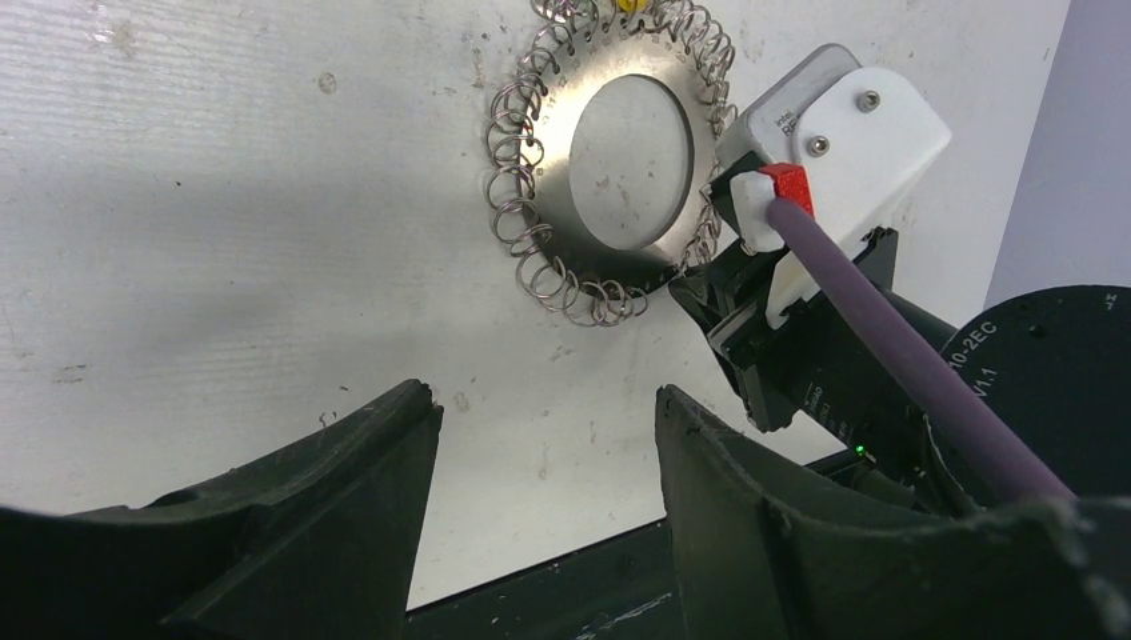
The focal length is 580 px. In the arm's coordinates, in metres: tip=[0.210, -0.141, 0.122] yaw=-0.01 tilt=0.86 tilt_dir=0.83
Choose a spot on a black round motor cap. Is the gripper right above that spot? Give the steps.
Black round motor cap: pixel (1038, 354)
Going straight down, the gripper lands at: (380, 304)
Gap right in the picture ≈ 0.076 m
Gap up in the picture ≈ 0.017 m, ignoring height (the point only appears below the landing spot because of the viewpoint)
Picture right, in the arm's axes = (cos(yaw), sin(yaw)) = (cos(-0.01), sin(-0.01)) = (1.000, -0.010)
Picture up, in the arm's axes = (-sin(yaw), cos(yaw)) = (0.010, 1.000)
Move = gap right · picture right + gap up · picture up = 0.076 · (1.000, -0.010) + 0.017 · (0.010, 1.000) = (0.076, 0.016) m
Goal = tip + move = (0.210, -0.141) + (0.076, 0.016) = (0.286, -0.125) m
Distance to move = √(0.076² + 0.016²) = 0.078 m
Lined up (within 0.02 m)? 0.078 ≥ 0.02, so no
